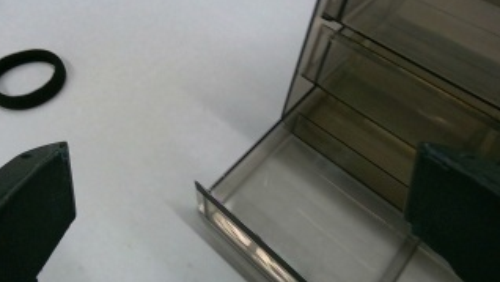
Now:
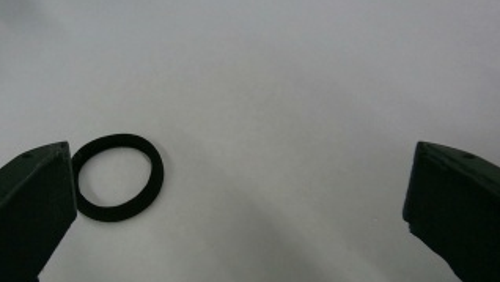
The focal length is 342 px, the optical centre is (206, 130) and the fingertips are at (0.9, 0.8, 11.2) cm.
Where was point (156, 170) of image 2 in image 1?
[58, 73]
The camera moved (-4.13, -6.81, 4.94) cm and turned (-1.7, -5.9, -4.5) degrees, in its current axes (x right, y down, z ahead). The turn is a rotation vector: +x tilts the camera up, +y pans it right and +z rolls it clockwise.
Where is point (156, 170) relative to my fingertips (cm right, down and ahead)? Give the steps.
Match in image 1: (58, 73)
Lens distortion: small
Without the rotation = (58, 73) rotated by (1.7, 5.9, 4.5) degrees = (103, 55)
Disparity in y = 55 − 170 = -115 px
Pixels from centre = 55 − 130 = -75 px
Depth = (focal length × move down − pixels from centre × move ahead) ÷ disparity = (342 × (-6.81) − (-75) × 4.94) ÷ (-115) = (-2329.02 − (-370.5)) ÷ (-115) = -1958.52 ÷ (-115) = 17.0 cm
Right of the camera = (x − centre x) × depth ÷ focal length = (156 − 206) × 17.0 ÷ 342 = -2.5 cm
Down from the camera = (y − centre y) × depth ÷ focal length = (170 − 130) × 17.0 ÷ 342 = 2.0 cm
Offset = (right, down, depth) − fingertips = (-2.5, 2.0, 17.0) − (0.9, 0.8, 11.2) = (-3.4, 1.2, 5.8) cm
Between the fingers? no
